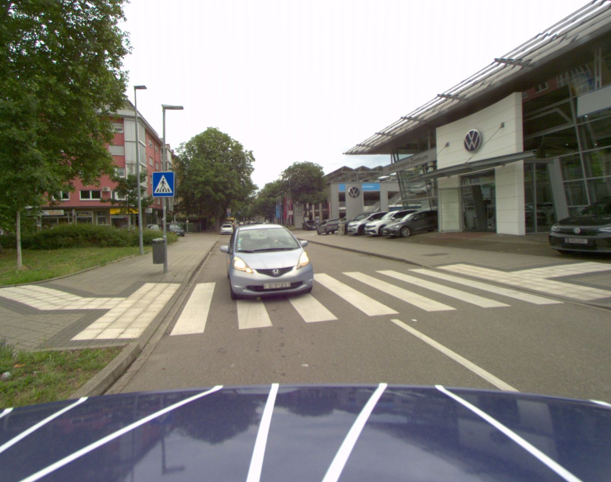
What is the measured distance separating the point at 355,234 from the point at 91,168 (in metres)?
19.3

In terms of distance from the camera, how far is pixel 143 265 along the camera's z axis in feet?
39.5

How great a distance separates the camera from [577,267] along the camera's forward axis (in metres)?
9.15

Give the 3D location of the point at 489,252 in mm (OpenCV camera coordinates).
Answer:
(6742, 409, 12659)

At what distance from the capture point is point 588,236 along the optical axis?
9.35m

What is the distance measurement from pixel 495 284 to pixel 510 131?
970 centimetres

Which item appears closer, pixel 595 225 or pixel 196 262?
pixel 595 225

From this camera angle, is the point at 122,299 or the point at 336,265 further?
the point at 336,265

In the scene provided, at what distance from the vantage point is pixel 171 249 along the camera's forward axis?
800 inches

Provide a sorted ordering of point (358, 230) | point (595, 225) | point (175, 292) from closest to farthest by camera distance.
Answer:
point (175, 292) → point (595, 225) → point (358, 230)

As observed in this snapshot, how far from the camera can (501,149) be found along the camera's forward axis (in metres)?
15.2

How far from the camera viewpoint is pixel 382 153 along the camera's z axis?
29.2 meters

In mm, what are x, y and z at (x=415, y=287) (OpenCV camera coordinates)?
(2523, 1080, 7842)

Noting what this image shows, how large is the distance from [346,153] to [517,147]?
16.1 m

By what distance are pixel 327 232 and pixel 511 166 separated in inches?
733

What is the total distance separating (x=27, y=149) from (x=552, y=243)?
16660 millimetres

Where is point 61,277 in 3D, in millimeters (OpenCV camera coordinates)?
(-7312, 1088, 8938)

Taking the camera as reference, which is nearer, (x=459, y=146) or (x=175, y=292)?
(x=175, y=292)

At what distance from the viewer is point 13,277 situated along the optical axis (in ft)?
29.1

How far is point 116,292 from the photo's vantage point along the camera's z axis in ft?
24.4

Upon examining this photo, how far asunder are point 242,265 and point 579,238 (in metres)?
9.29

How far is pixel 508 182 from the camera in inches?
587

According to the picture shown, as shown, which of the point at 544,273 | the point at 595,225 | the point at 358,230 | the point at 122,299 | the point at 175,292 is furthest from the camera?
the point at 358,230
